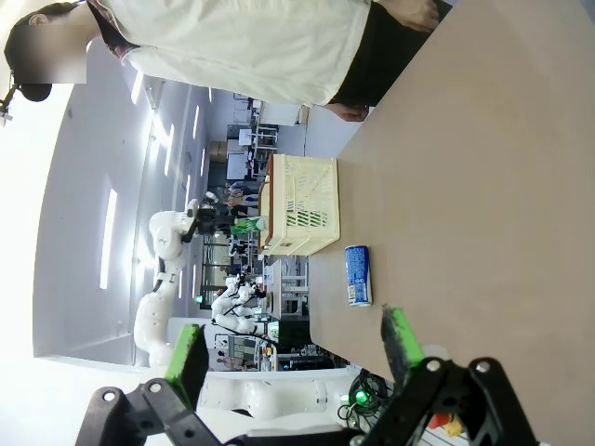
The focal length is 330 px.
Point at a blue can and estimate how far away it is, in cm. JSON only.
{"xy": [356, 255], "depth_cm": 74.0}
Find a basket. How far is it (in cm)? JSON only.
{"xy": [298, 197], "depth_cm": 95.1}
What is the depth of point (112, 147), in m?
2.856
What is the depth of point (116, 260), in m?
3.093
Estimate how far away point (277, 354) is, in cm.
268.1
